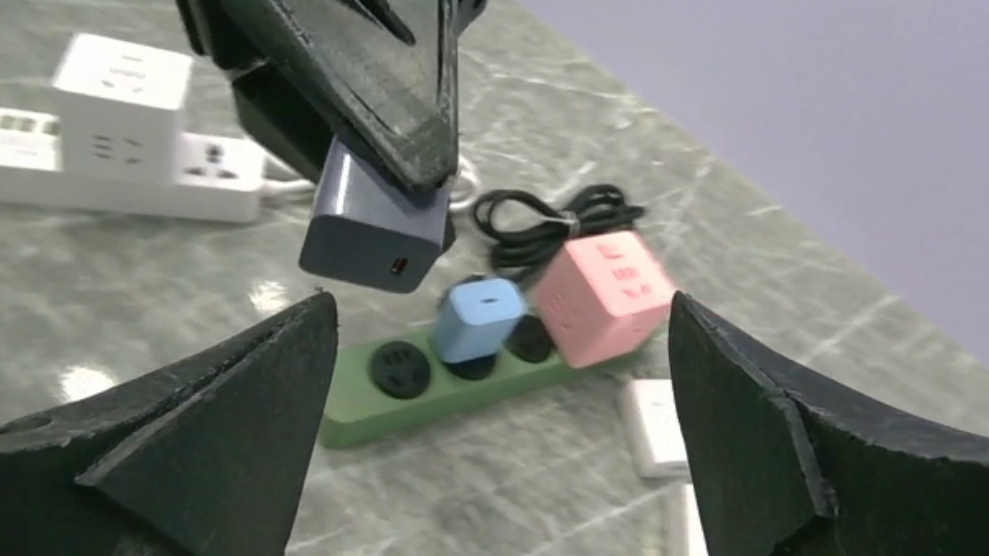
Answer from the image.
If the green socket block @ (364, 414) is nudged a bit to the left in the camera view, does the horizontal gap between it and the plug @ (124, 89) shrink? yes
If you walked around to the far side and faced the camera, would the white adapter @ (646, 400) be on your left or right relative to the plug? left
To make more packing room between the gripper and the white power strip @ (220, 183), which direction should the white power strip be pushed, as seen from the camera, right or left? left
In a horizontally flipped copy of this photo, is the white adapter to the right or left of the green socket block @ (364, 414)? left
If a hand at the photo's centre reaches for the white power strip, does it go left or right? left
